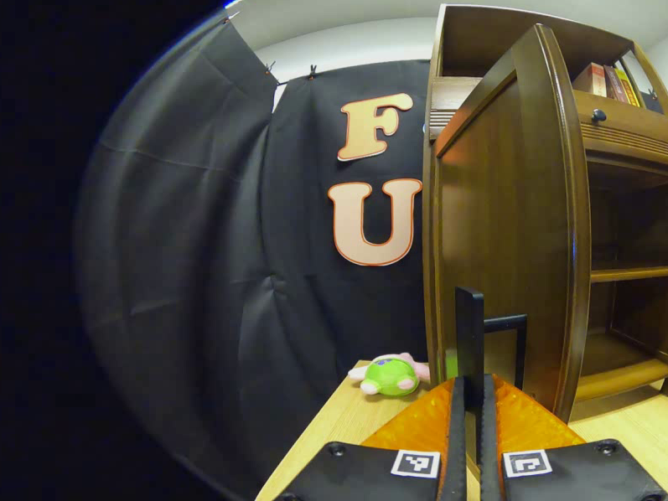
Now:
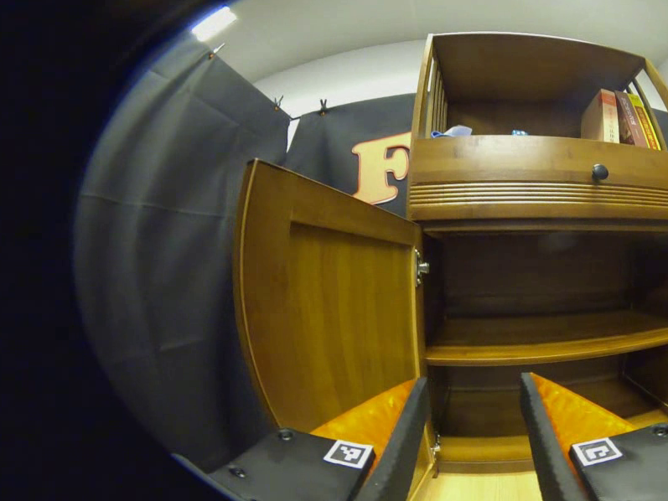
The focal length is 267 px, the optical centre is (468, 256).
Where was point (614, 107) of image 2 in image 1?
[603, 78]
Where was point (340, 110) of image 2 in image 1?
[330, 74]
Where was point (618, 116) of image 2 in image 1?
[606, 84]
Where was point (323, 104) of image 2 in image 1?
[313, 69]
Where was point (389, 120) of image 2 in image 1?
[378, 83]
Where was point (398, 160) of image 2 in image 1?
[388, 118]
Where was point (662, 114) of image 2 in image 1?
[642, 94]
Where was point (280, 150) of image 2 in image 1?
[265, 111]
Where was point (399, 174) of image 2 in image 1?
[389, 130]
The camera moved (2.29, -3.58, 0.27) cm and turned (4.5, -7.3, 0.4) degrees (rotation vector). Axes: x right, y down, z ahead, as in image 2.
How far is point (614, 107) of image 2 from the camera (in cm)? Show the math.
Match in image 1: (603, 78)
Lens distortion: too large to triangulate
Estimated depth ≈ 17.0 cm
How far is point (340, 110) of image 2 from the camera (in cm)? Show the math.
Match in image 1: (330, 74)
Lens distortion: too large to triangulate
Estimated depth ≈ 32.4 cm
